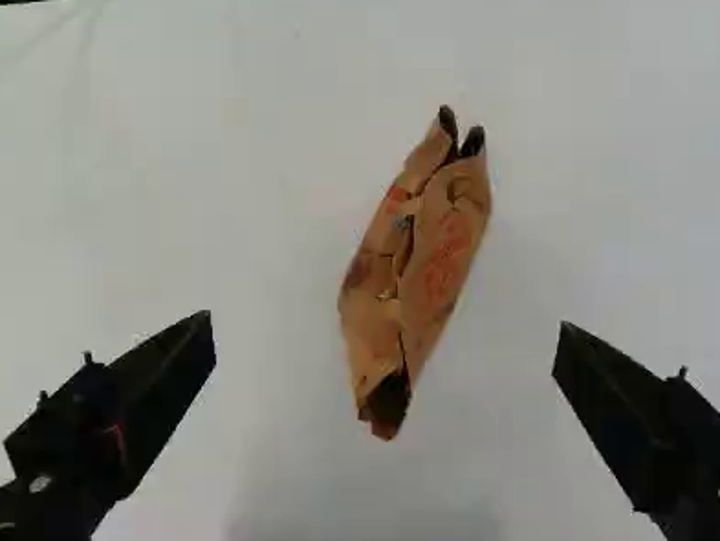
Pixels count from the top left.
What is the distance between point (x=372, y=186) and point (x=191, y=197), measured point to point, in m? 0.347 m
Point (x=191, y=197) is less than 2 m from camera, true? yes
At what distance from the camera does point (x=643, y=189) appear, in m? 0.799 m
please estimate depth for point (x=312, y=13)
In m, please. 0.822 m
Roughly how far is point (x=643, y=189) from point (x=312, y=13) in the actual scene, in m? 0.729 m
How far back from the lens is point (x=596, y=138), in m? 0.802 m
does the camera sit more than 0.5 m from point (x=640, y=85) yes
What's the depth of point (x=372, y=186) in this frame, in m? 0.825 m
